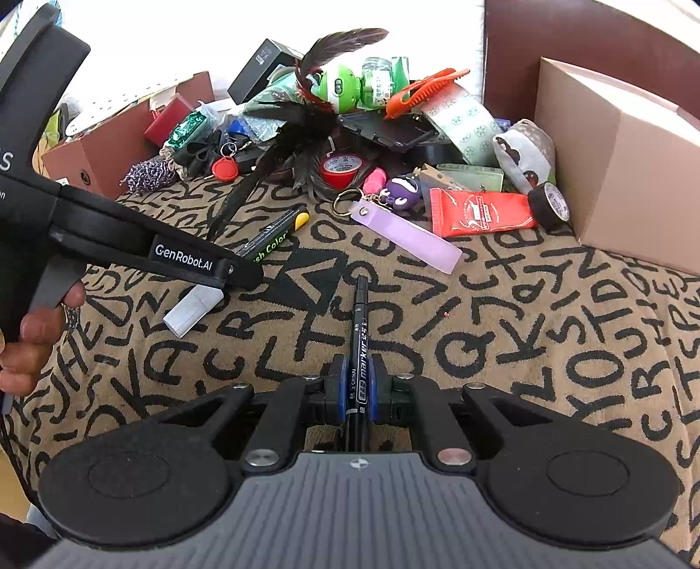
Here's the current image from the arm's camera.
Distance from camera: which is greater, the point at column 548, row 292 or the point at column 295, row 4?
The point at column 295, row 4
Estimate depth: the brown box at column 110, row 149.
31.5 cm
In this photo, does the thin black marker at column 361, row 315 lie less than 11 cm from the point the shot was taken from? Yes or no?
No
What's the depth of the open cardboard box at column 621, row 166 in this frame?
16.6 cm
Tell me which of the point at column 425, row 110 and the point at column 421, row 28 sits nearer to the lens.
The point at column 425, row 110
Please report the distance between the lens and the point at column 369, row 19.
38.2 cm
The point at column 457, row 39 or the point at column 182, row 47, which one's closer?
The point at column 457, row 39
